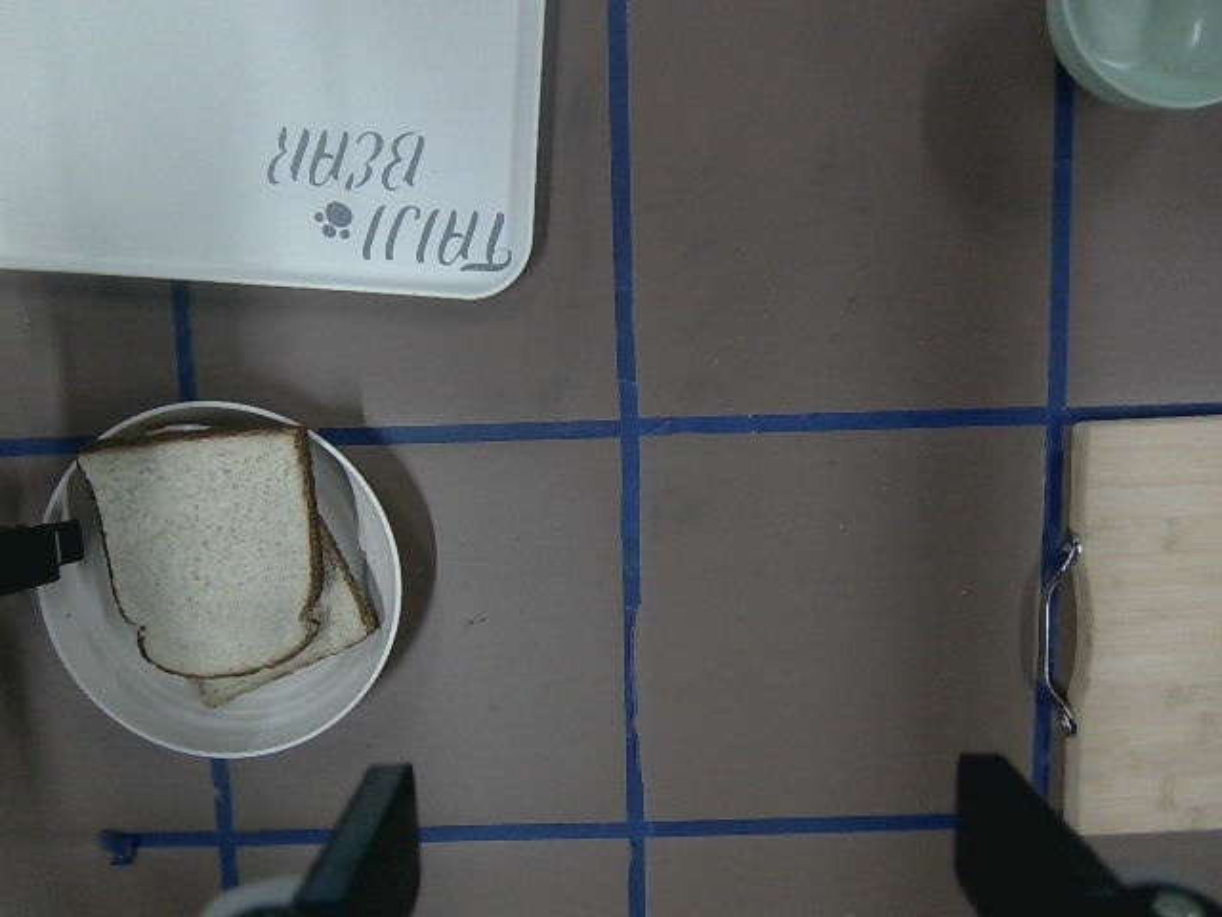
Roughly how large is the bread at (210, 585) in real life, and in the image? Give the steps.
Physical span ~ 13.6 cm
Edges: (190, 431), (222, 675)
Span in pixels = sqrt((222 - 190)**2 + (675 - 431)**2) = 246 px
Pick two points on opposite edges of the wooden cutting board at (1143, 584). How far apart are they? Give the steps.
Physical span ~ 23.5 cm
Edges: (1143, 421), (1143, 830)
Span in pixels = 830 - 421 = 409 px
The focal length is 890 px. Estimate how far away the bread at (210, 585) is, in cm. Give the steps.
Distance = focal length * physical span / span in pixels = 890 * 13.6 / 246 = 49.2 cm
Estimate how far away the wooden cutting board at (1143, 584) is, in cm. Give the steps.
Distance = focal length * physical span / span in pixels = 890 * 23.5 / 409 = 51.1 cm
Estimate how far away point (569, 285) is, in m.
0.484
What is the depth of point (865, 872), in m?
0.527
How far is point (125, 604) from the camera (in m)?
0.464
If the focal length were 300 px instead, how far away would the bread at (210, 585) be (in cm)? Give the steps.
Distance = focal length * physical span / span in pixels = 300 * 13.6 / 246 = 16.6 cm
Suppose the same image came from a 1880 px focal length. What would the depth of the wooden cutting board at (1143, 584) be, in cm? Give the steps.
Distance = focal length * physical span / span in pixels = 1880 * 23.5 / 409 = 108.0 cm
